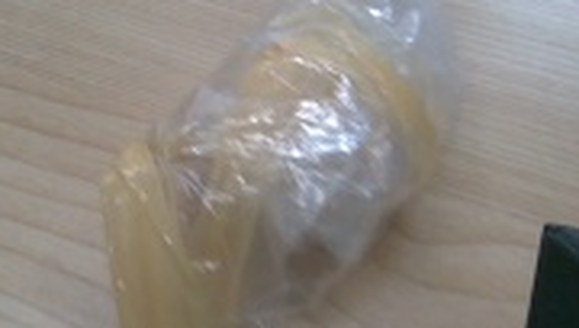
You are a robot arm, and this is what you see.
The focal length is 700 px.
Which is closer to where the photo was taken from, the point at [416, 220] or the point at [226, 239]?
The point at [226, 239]
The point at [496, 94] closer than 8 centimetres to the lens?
No
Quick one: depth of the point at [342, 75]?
14.4 centimetres
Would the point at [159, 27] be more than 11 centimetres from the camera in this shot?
Yes
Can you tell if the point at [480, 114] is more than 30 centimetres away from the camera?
No
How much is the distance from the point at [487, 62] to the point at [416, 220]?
5.8 centimetres
